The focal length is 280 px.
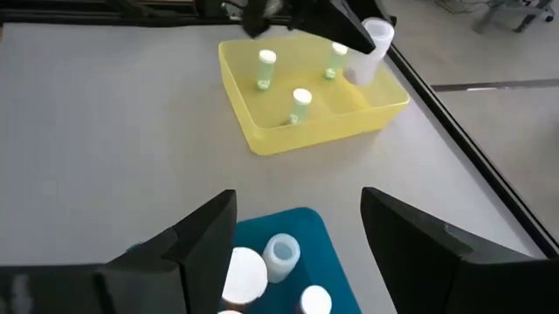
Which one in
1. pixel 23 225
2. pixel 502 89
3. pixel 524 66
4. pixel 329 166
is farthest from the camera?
pixel 524 66

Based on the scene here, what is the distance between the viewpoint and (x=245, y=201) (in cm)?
35.1

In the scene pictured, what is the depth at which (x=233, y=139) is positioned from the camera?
0.404 metres

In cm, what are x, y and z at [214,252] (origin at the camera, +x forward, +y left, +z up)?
(7.9, 1.8, -2.7)

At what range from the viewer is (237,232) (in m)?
0.268

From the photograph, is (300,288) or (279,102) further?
(279,102)

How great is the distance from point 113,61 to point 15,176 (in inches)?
8.95

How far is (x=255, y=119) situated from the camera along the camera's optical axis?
43.3 centimetres

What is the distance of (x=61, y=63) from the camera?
17.22 inches

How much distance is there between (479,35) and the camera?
2653mm

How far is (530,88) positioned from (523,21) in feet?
3.564

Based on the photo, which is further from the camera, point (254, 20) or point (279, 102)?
point (279, 102)

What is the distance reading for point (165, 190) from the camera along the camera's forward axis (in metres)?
0.341

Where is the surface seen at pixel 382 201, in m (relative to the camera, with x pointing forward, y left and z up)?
(0.090, -0.033, -0.014)

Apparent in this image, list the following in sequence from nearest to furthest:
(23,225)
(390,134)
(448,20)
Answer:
1. (23,225)
2. (390,134)
3. (448,20)

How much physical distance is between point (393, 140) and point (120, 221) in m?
0.396

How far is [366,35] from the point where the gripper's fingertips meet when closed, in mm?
195

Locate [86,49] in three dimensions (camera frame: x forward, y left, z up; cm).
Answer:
(46.6, 31.6, 17.5)

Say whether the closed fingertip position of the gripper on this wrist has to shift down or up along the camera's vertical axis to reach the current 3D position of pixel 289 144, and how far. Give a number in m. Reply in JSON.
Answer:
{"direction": "up", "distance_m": 0.034}

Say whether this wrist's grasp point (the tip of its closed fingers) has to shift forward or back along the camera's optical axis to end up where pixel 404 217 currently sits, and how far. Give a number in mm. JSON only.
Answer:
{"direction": "back", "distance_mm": 31}

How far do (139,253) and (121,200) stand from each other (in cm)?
30.2

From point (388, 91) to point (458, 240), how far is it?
0.422m

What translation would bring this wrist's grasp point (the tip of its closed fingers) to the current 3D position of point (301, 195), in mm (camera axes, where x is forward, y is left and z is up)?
(259, -20, -34)

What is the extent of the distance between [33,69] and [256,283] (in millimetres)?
458

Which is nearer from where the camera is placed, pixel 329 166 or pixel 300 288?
pixel 300 288

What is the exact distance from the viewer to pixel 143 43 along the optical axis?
1.639ft

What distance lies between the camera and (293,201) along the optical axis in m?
0.362
